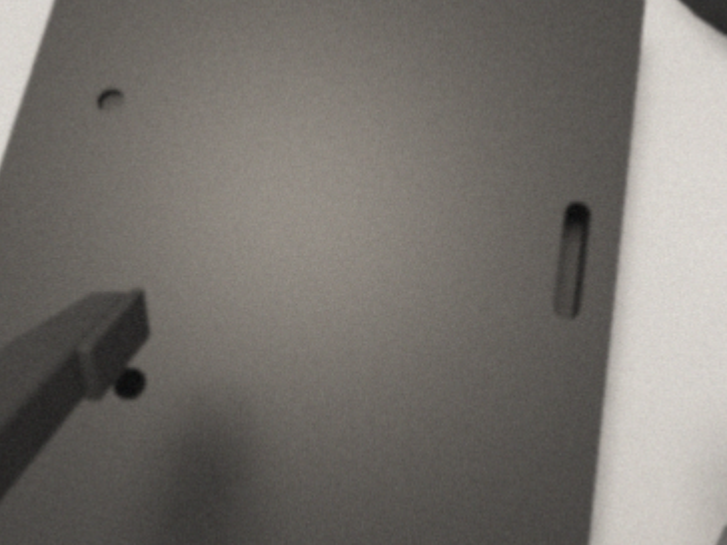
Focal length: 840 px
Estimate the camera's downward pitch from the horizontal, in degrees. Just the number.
75
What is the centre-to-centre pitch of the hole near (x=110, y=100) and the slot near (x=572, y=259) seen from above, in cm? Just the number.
11
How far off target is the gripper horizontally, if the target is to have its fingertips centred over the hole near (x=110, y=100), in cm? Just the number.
10
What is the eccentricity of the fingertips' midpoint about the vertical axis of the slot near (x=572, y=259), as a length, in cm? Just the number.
4
